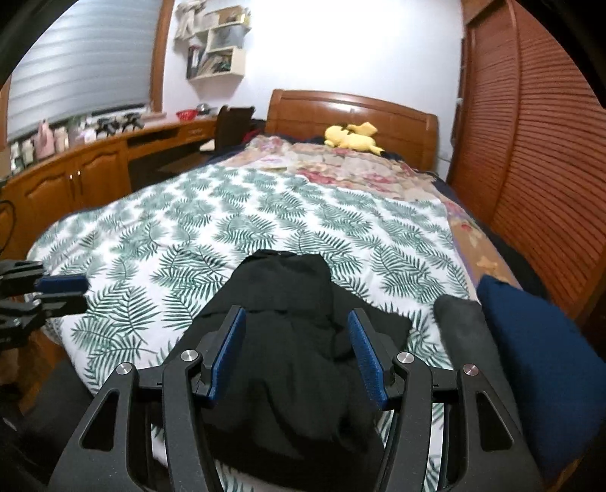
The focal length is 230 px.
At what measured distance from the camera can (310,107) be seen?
170.9 cm

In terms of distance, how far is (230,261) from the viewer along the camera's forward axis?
473 mm

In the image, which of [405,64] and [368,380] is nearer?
[368,380]

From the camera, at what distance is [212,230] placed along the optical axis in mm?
573

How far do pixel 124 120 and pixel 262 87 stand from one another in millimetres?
1275

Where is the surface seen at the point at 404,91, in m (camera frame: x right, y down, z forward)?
(0.911, -1.346, 1.466)

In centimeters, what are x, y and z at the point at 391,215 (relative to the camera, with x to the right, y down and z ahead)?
(32.5, -12.4, 74.9)

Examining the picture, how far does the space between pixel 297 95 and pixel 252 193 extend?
148.2 centimetres

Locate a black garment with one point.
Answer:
[295, 341]

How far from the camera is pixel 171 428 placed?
0.04m

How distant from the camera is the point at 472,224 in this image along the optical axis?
2.108ft

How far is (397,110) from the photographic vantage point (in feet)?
5.03

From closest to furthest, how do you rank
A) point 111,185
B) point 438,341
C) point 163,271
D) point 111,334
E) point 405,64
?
point 111,334 → point 438,341 → point 163,271 → point 111,185 → point 405,64

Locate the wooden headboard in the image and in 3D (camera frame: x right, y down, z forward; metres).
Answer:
[352, 110], at (0.462, -1.159, 1.623)

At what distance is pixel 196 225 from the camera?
0.59 meters

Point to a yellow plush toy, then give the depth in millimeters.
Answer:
(352, 138), 1565 millimeters

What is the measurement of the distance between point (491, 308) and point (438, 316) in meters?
0.10

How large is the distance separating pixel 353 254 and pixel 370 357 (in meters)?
0.47

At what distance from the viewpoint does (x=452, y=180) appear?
134.2cm
